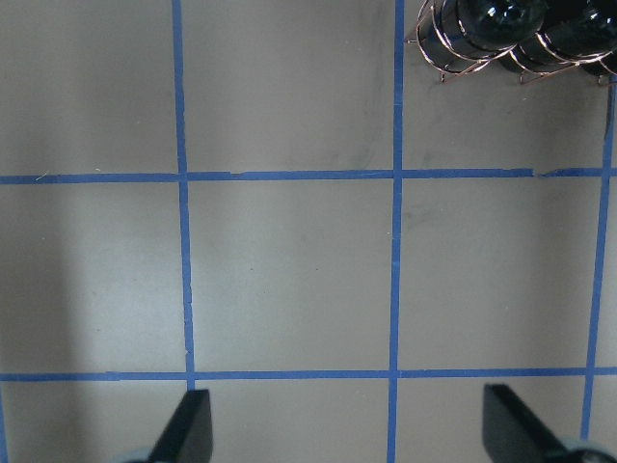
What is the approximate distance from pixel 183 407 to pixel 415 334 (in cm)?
43.7

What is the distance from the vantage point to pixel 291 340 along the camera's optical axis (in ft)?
1.744

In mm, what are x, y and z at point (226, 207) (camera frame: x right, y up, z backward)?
(-101, 24, -511)

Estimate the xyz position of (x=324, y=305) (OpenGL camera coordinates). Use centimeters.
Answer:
(1.2, -9.1, -52.6)

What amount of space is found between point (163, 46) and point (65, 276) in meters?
0.287

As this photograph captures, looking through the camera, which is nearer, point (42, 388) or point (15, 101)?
point (15, 101)

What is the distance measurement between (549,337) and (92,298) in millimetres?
545

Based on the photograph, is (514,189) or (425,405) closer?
(514,189)

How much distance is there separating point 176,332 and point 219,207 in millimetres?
158

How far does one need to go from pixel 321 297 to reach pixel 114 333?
25.1 cm

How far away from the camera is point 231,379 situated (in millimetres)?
538

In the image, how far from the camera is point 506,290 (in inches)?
20.58

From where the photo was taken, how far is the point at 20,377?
0.539 metres

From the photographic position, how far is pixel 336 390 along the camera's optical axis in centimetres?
54.0

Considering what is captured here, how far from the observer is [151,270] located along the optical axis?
521mm

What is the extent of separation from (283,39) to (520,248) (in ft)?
1.171

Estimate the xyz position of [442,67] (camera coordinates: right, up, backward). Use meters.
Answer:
(0.131, 0.164, -0.453)

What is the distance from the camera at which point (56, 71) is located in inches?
19.33

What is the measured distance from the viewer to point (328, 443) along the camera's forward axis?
0.549 meters

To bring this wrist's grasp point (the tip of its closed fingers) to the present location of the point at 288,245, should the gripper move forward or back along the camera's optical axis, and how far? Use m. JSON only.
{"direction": "forward", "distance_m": 0.357}

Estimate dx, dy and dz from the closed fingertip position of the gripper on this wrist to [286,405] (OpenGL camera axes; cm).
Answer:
(-4.4, -15.6, -38.3)

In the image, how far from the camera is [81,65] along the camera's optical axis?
0.490m

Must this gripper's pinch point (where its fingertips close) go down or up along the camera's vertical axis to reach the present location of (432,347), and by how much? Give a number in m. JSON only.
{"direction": "down", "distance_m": 0.082}

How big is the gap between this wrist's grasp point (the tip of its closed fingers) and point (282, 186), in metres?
0.367

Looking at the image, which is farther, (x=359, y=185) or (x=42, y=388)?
(x=42, y=388)
